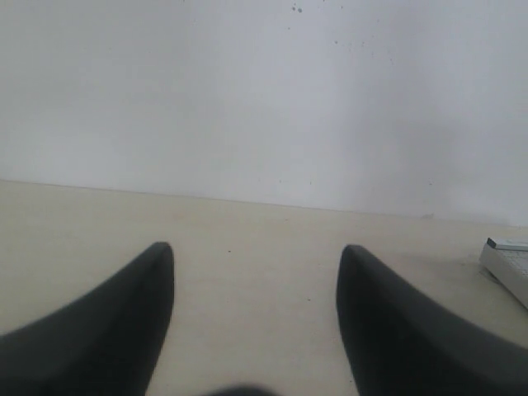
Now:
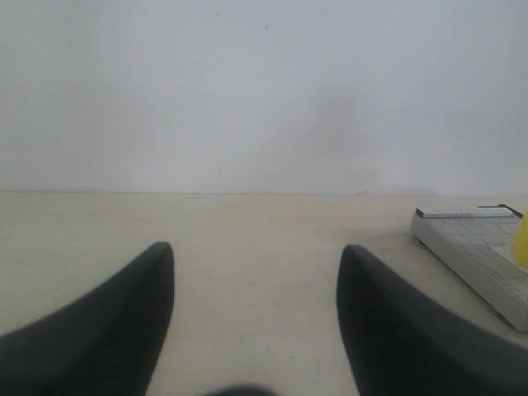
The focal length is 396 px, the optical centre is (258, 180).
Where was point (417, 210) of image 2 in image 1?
[489, 240]
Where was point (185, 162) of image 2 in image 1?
[247, 172]
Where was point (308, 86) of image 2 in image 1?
[377, 102]
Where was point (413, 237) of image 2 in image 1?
[483, 268]
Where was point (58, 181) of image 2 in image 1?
[130, 181]
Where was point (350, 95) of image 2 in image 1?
[421, 114]
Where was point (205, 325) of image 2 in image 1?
[260, 336]
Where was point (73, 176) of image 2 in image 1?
[143, 178]
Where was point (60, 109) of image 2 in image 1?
[137, 115]
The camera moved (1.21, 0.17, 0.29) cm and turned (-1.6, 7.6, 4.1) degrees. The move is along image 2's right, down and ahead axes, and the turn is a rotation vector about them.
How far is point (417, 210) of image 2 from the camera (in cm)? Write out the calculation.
Match in image 1: (489, 240)
Lens distortion: small
Without the rotation = (489, 240) rotated by (1.6, -7.6, -4.1) degrees = (426, 212)
Parallax in x = 426 − 417 = 9 px, too small to triangulate
Depth ≈ 61.1 cm
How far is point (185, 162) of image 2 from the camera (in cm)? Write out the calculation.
Match in image 1: (247, 172)
Lens distortion: small
Without the rotation = (247, 172) rotated by (1.6, -7.6, -4.1) degrees = (193, 163)
Parallax in x = 193 − 185 = 8 px, too small to triangulate
Depth ≈ 66.3 cm
